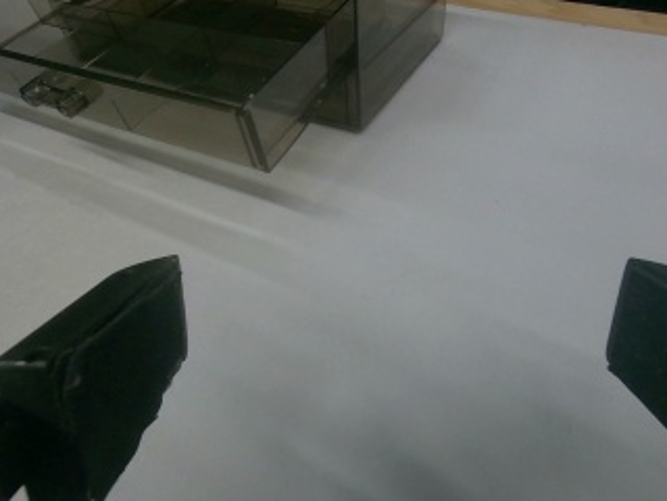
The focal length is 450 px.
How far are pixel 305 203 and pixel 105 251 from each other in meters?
0.092

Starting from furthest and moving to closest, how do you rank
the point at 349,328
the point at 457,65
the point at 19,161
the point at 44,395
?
the point at 457,65 → the point at 19,161 → the point at 349,328 → the point at 44,395

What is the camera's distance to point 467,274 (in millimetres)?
180

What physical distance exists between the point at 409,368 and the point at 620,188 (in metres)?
0.138

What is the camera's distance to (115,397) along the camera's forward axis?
0.064m

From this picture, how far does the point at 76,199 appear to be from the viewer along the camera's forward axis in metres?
0.232

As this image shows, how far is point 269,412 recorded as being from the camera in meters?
0.149

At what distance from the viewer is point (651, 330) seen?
0.241 ft

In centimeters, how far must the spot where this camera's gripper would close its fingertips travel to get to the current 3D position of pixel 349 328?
6.1

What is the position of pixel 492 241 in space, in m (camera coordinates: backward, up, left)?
(-0.191, 0.004, -0.068)

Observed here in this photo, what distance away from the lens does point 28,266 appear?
20.3 centimetres

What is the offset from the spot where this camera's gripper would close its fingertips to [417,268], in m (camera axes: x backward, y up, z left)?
(-0.073, -0.001, -0.022)

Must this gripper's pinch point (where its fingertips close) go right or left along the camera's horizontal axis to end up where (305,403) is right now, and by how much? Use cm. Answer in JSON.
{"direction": "left", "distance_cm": 2.2}

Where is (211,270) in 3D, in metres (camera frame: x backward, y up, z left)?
(-0.193, -0.008, 0.051)

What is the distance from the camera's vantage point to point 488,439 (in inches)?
5.41

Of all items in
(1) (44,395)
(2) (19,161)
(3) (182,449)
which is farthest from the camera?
(2) (19,161)

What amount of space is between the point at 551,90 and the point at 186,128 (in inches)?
8.31

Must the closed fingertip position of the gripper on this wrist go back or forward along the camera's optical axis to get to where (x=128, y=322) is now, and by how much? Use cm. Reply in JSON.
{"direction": "back", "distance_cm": 4.6}

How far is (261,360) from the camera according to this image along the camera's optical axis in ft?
0.533

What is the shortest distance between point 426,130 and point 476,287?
10.9 centimetres

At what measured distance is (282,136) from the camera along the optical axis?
0.191 m

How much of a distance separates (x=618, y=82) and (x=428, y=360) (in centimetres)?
22.7

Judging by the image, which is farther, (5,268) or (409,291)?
(5,268)

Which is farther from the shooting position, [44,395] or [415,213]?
[415,213]

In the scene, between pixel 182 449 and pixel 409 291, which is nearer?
pixel 182 449

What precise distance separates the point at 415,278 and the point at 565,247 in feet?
0.214

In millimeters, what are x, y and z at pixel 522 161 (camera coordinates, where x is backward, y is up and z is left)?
(-224, 45, -95)
